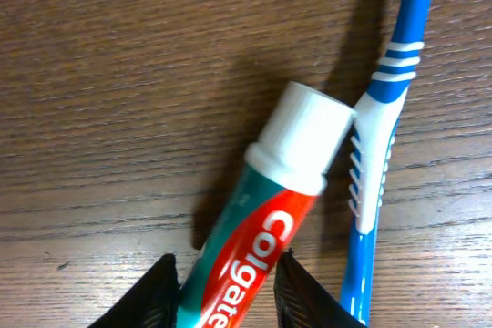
[request] pointing at the toothpaste tube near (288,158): required horizontal and vertical move
[reply] I'd say 15 millimeters to the right and 42 millimeters up.
[request] the move, not forward, that aims the claw at the toothbrush?
[reply] 39 millimeters to the right and 53 millimeters up.
[request] the depth at the toothpaste tube?
[reply] That's 72 millimeters.
